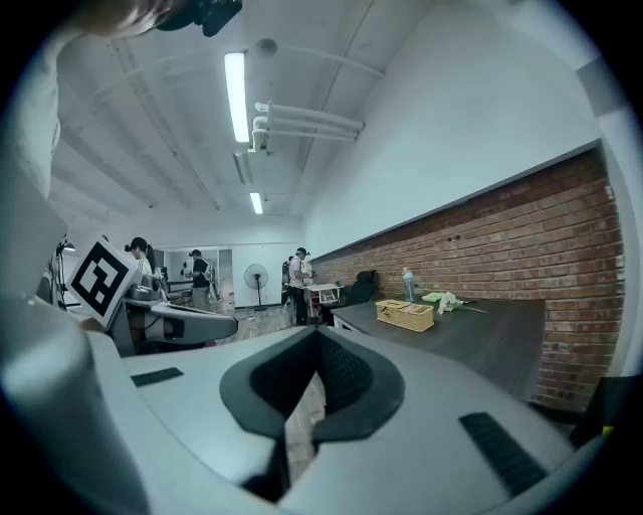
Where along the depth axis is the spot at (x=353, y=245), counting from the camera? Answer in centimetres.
Roughly 245.7 centimetres
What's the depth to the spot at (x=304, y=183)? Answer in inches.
Roughly 137.5 inches
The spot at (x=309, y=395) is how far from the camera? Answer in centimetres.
Roughly 106.1 centimetres
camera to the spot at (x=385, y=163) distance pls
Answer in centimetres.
Roughly 137.8 centimetres
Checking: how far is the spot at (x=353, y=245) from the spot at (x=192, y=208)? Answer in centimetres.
Roughly 577.7 centimetres
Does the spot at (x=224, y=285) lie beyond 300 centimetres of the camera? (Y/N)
Y
